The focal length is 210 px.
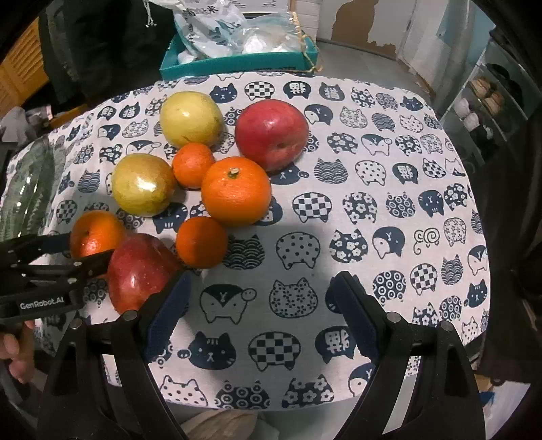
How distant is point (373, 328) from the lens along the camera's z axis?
0.216 feet

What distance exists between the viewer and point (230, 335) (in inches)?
5.95

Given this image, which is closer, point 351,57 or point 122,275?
point 122,275

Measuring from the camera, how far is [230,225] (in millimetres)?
178

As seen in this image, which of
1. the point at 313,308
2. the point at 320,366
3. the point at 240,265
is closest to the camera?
the point at 320,366

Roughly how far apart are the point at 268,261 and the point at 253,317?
0.053 m

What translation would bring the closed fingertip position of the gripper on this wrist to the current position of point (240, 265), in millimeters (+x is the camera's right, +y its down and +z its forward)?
(-21, 5, 56)

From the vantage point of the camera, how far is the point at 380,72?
955 millimetres

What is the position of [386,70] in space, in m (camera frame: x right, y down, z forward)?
(0.861, -1.026, 0.975)

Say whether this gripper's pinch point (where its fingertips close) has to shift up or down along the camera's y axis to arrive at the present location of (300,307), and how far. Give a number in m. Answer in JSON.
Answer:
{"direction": "down", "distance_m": 0.039}

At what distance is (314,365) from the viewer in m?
0.134

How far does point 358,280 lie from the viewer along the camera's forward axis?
177 millimetres

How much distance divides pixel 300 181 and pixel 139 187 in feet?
0.528

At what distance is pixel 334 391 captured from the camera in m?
0.118

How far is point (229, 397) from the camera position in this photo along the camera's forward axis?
11.5 cm

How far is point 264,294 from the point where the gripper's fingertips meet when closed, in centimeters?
5.1

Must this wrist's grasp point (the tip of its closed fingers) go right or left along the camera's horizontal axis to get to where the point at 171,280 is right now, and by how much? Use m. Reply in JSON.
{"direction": "left", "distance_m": 0.048}

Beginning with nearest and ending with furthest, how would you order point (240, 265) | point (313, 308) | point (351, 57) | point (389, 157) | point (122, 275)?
1. point (122, 275)
2. point (313, 308)
3. point (240, 265)
4. point (389, 157)
5. point (351, 57)

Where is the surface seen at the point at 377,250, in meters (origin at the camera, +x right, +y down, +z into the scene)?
(0.118, 0.032, 0.188)

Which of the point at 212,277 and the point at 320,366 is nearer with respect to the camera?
the point at 320,366

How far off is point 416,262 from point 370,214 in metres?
0.077

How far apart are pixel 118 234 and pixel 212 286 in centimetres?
10.2

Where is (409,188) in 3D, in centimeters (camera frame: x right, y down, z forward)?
(18.2, -3.7, 21.0)

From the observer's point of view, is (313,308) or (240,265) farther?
(240,265)

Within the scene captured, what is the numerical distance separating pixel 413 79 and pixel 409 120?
1444 millimetres

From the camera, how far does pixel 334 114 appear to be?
248 millimetres

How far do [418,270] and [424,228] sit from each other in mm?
50
